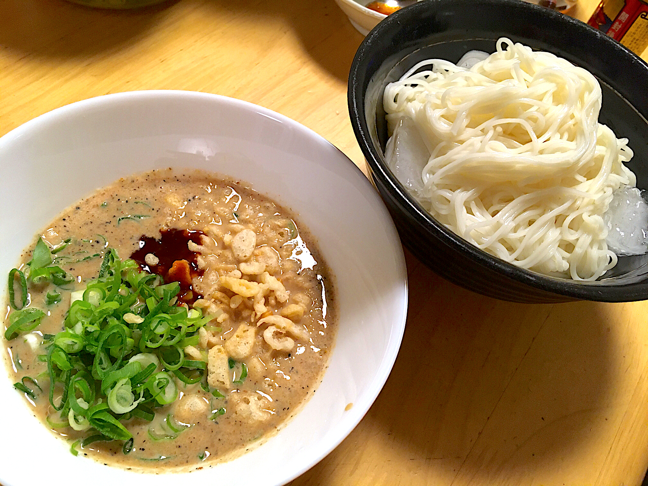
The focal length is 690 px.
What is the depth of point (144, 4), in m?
0.372
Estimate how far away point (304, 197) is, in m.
0.293
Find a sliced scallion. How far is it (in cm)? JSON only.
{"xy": [21, 289], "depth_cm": 27.0}
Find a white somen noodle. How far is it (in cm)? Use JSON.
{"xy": [516, 157], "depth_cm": 26.7}
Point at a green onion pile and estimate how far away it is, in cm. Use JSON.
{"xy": [109, 346], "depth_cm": 24.5}
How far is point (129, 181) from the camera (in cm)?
29.9
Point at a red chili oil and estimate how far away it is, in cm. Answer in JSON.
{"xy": [172, 259], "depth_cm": 28.3}
